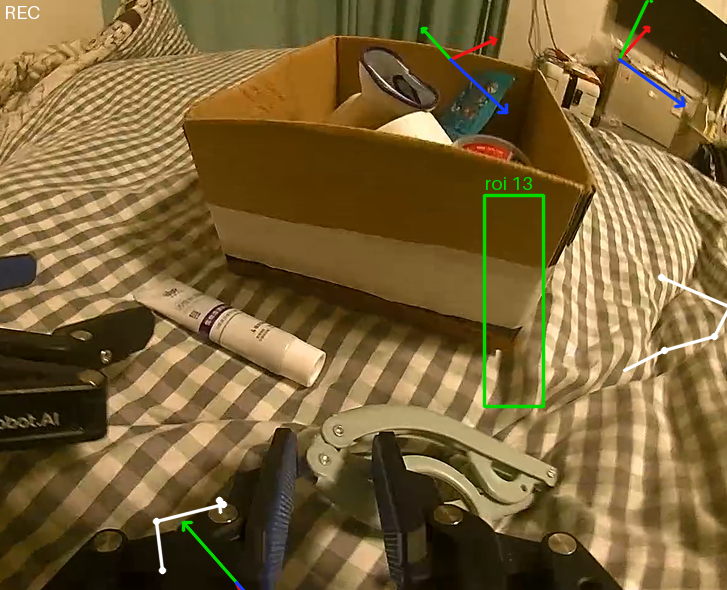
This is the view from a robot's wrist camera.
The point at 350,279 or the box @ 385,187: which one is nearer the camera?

box @ 385,187

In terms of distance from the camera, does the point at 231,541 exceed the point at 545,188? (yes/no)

No

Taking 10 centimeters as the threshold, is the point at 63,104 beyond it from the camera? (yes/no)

Yes

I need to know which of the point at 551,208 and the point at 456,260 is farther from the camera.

point at 456,260

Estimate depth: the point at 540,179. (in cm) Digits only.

12.6

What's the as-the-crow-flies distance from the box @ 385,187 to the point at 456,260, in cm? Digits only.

4.5

